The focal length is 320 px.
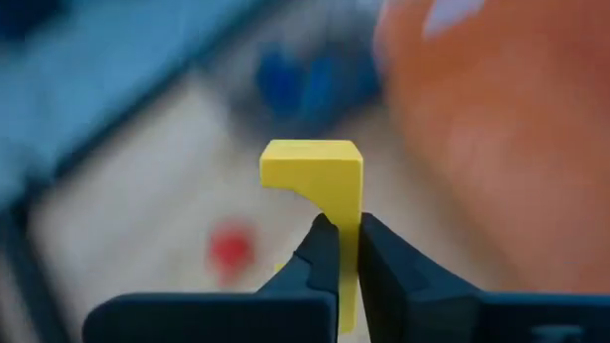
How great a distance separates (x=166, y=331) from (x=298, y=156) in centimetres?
6.1

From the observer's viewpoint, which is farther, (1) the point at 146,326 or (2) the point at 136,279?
(2) the point at 136,279

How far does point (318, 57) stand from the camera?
1.223 ft

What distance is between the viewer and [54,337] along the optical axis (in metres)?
0.290

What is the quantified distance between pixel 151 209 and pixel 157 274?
0.237ft

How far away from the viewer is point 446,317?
4.0 cm

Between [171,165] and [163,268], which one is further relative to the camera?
[171,165]

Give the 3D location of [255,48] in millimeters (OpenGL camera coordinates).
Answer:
(-61, 154, -401)

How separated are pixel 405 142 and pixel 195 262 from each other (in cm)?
23.9

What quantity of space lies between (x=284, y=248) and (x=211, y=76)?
0.759 feet

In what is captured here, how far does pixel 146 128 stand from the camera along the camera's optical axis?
404 mm

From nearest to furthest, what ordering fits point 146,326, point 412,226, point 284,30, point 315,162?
point 146,326, point 315,162, point 412,226, point 284,30

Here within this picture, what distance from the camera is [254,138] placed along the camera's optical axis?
35.2 cm

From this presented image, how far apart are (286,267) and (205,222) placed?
27.8cm

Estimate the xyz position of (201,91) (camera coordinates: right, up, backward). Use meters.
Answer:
(-0.133, 0.103, -0.416)

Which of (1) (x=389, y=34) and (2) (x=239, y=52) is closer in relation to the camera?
(1) (x=389, y=34)

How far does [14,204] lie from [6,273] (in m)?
0.088

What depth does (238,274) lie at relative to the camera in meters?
0.289

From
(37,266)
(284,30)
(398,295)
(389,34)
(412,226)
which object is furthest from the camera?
(284,30)

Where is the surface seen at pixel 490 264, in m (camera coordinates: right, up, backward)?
(0.151, -0.075, -0.255)

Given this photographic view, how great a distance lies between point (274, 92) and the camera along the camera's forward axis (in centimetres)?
36.2

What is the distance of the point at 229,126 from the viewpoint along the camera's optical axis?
1.226ft

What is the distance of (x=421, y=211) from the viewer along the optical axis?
28.7 cm
